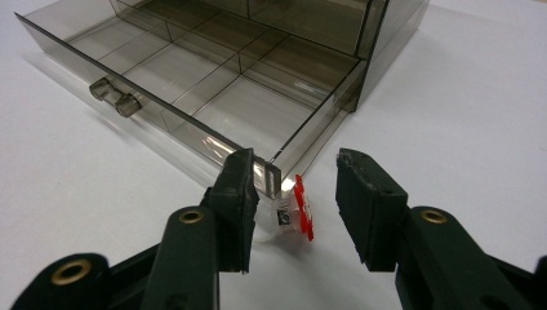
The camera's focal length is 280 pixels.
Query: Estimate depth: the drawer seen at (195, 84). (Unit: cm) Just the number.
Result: 19.3
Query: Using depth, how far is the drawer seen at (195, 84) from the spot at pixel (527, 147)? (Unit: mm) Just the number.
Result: 206
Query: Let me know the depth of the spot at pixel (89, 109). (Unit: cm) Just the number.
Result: 18.1
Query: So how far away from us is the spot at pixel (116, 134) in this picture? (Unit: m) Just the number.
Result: 0.166
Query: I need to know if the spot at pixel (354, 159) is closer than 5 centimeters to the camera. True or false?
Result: false
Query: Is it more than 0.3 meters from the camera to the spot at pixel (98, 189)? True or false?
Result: false
